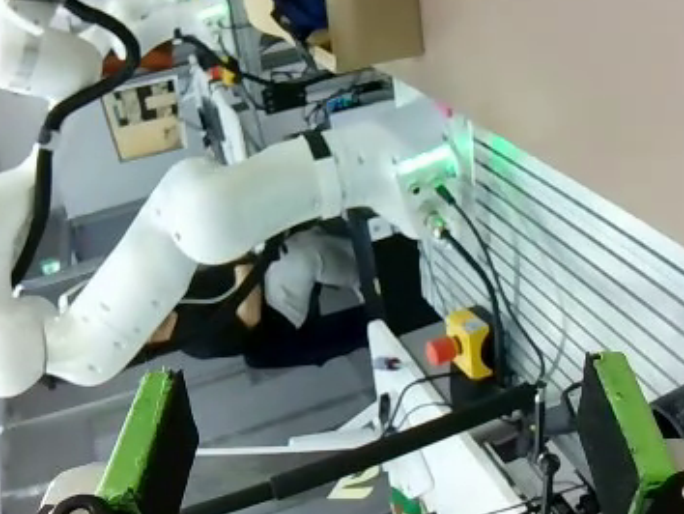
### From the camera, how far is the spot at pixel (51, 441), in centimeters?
384.2

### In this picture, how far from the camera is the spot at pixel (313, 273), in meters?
3.056

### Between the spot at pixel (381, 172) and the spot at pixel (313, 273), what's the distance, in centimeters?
215.5

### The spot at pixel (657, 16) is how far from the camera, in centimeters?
32.7

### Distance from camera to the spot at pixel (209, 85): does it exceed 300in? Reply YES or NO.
NO

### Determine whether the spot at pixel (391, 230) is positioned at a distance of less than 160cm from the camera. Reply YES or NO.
NO

